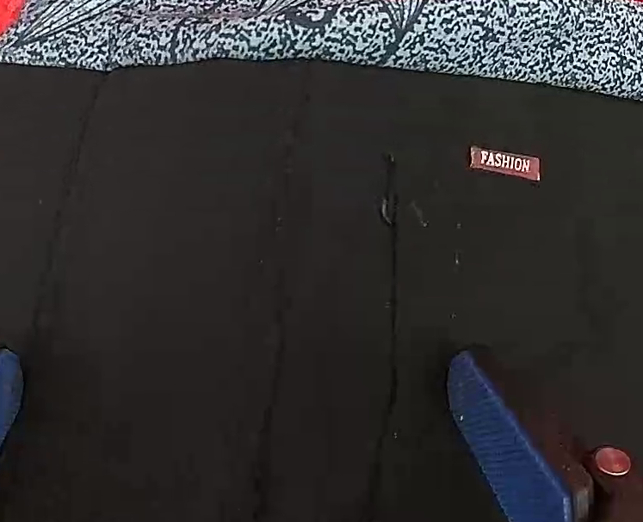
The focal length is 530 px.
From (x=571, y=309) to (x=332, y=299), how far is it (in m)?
0.062

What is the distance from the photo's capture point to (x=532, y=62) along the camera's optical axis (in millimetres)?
134

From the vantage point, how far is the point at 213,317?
4.71 inches

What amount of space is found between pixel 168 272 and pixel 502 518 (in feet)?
0.325

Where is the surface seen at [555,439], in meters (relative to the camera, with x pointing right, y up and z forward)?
(0.042, -0.032, 0.085)

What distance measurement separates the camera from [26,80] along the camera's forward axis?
132mm

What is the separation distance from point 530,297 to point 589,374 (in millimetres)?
27

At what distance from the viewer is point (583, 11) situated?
0.429ft

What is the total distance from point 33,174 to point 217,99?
0.177 feet

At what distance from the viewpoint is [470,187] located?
5.13 inches

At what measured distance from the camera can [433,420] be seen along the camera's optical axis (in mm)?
118

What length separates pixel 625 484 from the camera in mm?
72

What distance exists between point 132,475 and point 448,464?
0.232 feet

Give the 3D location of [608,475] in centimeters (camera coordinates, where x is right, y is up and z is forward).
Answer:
(4.9, -3.7, 7.5)

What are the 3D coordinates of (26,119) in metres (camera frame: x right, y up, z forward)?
(-0.082, 0.039, 0.129)

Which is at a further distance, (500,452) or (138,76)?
(138,76)

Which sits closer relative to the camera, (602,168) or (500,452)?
(500,452)

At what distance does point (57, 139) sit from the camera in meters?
0.128

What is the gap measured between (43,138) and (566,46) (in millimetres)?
150

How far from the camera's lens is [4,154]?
0.417 feet
